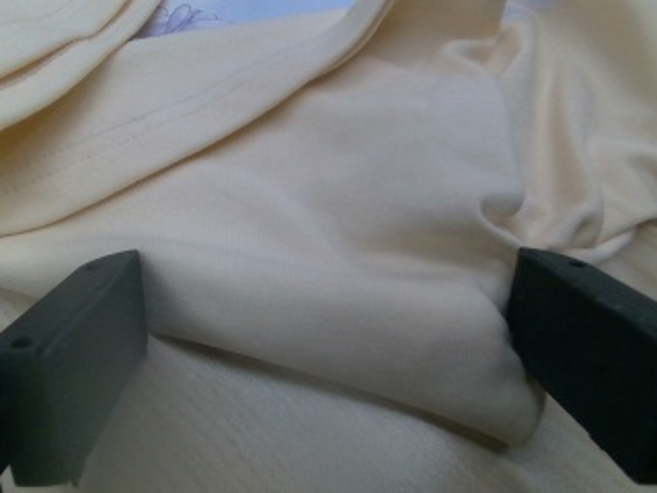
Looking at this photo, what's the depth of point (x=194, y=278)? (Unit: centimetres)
approximately 8.3 centimetres
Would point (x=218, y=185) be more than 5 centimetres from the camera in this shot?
yes
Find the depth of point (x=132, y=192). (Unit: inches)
approximately 3.8 inches
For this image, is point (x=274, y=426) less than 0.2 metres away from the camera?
yes
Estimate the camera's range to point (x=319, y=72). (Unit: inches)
approximately 4.6 inches
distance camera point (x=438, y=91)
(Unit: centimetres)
approximately 10.9 centimetres
